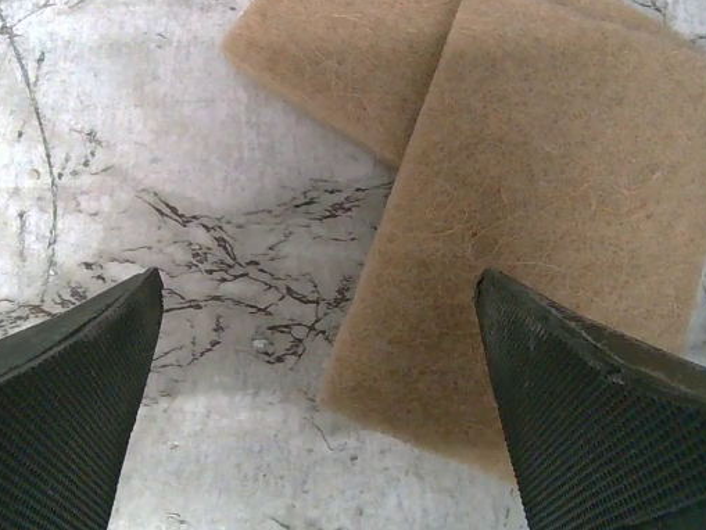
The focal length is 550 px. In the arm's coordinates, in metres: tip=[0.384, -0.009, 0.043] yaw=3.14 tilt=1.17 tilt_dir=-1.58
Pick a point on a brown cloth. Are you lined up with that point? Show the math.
Brown cloth: pixel (563, 146)
Where the gripper would land if lowered vertically: (310, 304)
Error right in the picture: about 0.081 m
Error up in the picture: about 0.046 m
Picture right, in the arm's axes = (cos(yaw), sin(yaw)) = (cos(3.14), sin(3.14)) = (-1.000, 0.002)
Picture up, in the arm's axes = (-sin(yaw), cos(yaw)) = (-0.002, -1.000)
Move = error right * picture right + error up * picture up = 0.081 * (-1.000, 0.002) + 0.046 * (-0.002, -1.000) = (-0.081, -0.046) m
Target = tip + move = (0.384, -0.009) + (-0.081, -0.046) = (0.303, -0.055) m
Length of the move = sqrt((-0.081)^2 + (-0.046)^2) = 0.093 m
Lined up (within 0.02 m)? 0.093 >= 0.02, so no
